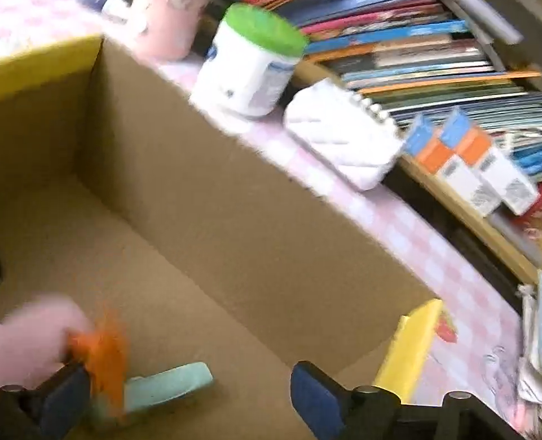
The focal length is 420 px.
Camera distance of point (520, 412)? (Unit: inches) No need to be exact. Around 13 in
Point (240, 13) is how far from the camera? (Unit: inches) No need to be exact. Around 16 in
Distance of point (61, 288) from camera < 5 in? No
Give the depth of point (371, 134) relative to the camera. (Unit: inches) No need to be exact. Around 17 in
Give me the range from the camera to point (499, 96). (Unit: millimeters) Around 458 mm
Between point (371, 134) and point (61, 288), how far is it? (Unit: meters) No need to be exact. Around 0.33 m
